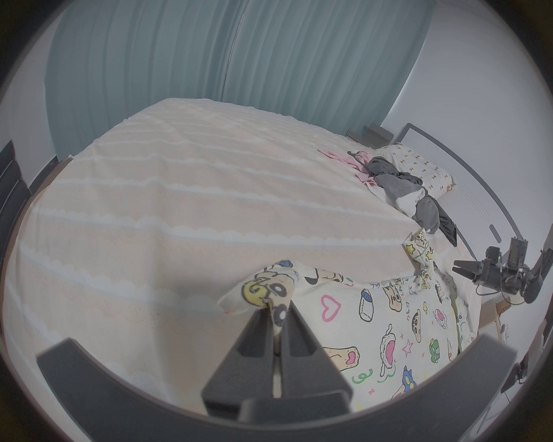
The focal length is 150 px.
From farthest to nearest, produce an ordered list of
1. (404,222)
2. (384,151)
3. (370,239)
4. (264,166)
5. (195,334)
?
(384,151) > (404,222) > (264,166) > (370,239) > (195,334)

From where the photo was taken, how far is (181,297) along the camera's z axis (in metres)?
0.110

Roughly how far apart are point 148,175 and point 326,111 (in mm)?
1463

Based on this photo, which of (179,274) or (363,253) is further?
(363,253)

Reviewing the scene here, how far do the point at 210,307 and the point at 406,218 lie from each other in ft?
1.785

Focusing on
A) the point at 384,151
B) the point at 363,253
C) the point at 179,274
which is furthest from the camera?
the point at 384,151

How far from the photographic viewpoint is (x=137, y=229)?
13.3cm

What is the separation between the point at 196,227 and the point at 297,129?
69.9cm

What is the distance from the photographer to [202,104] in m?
0.599

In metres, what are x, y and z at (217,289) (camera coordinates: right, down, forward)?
(-0.053, 0.063, 0.125)

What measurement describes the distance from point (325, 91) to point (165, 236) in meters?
1.485

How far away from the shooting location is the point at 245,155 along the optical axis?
0.309m

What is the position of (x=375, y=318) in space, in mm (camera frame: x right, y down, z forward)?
(121, 119, 140)

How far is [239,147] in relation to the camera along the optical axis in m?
0.328

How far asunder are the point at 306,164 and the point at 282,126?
0.377 metres

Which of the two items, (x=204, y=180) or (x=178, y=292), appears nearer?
(x=178, y=292)

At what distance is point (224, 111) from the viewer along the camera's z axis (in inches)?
22.13

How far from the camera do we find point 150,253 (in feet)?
0.403

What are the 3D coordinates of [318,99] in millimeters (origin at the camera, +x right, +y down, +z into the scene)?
(367, -1026, 1020)

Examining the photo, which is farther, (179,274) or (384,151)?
(384,151)

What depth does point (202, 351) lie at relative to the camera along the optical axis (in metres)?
0.087

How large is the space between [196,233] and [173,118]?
1.606 ft

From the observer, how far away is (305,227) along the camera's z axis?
0.216 meters
